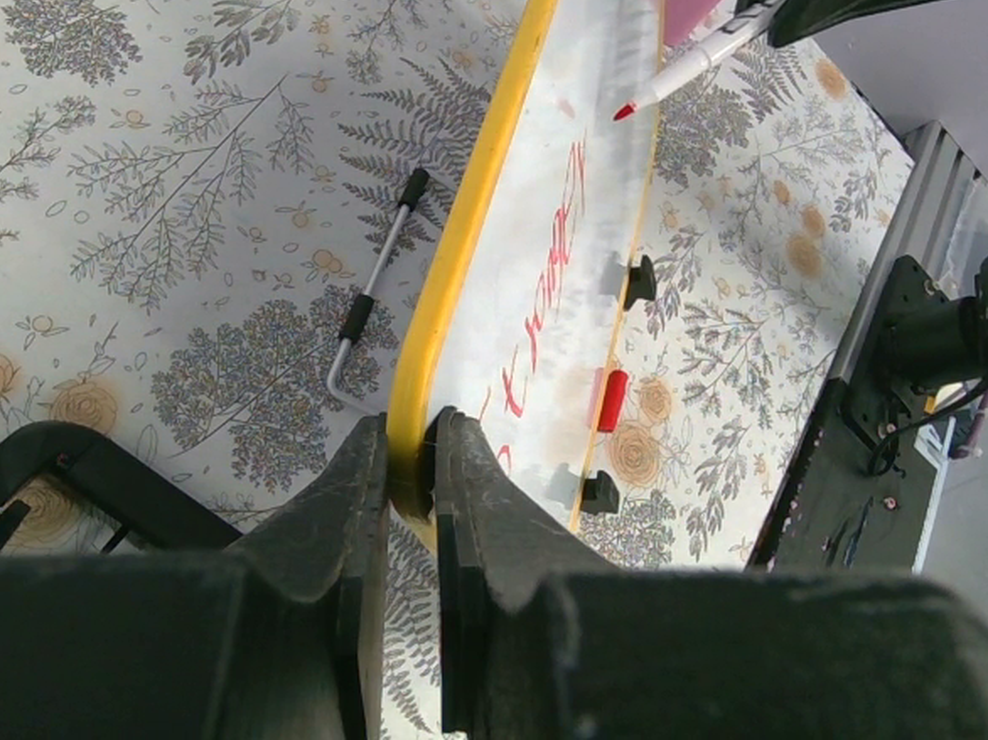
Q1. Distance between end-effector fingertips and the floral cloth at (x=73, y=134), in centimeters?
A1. approximately 28.9 cm

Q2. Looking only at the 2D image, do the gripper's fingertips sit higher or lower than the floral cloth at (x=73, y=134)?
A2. lower

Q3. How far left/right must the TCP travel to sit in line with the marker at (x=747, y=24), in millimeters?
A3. right 107 mm

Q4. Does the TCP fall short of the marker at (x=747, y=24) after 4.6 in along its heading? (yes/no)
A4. yes

